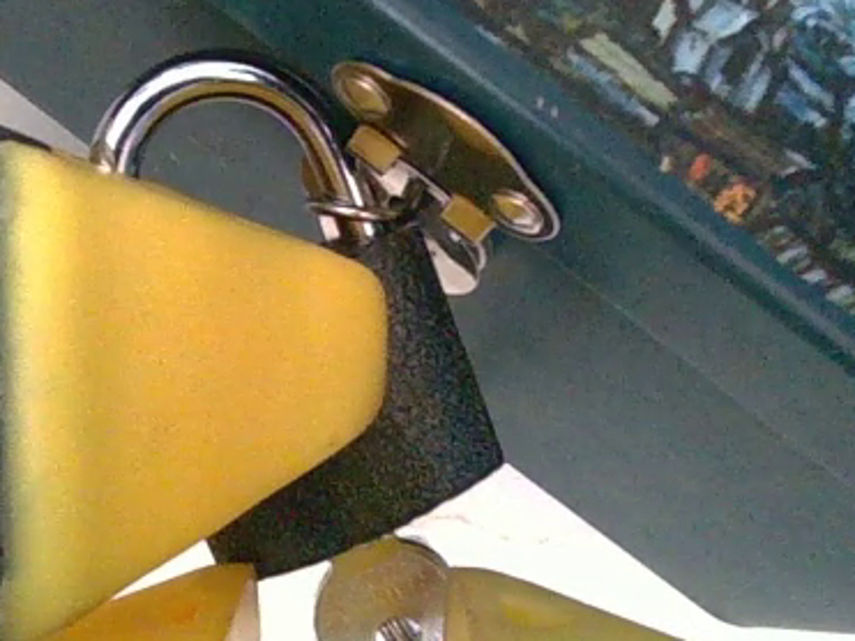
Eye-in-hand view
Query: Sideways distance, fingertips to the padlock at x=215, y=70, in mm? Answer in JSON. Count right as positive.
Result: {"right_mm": -14}
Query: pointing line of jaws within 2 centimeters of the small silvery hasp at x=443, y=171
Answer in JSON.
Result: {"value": false}
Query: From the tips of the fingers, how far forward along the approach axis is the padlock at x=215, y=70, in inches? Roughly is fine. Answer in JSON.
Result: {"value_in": 1}
